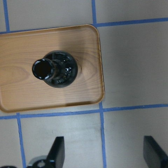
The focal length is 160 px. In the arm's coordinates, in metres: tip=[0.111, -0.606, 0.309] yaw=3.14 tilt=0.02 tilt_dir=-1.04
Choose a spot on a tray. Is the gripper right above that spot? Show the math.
Tray: at (82, 45)
Going straight down, the gripper lands at: (96, 95)
Offset right in the image ≈ -0.036 m
Offset up in the image ≈ 0.140 m
Image right, in the arm's axes = (cos(yaw), sin(yaw)) = (cos(3.14), sin(3.14)) = (-1.000, 0.002)
Image up, in the arm's axes = (-sin(yaw), cos(yaw)) = (-0.002, -1.000)
Move = offset right × image right + offset up × image up = -0.036 × (-1.000, 0.002) + 0.140 × (-0.002, -1.000) = (0.036, -0.140) m
Goal = tip + move = (0.111, -0.606) + (0.036, -0.140) = (0.147, -0.746) m
Distance to move = √(0.036² + (-0.140)²) = 0.145 m
Lined up (within 0.02 m)? 0.145 ≥ 0.02, so no
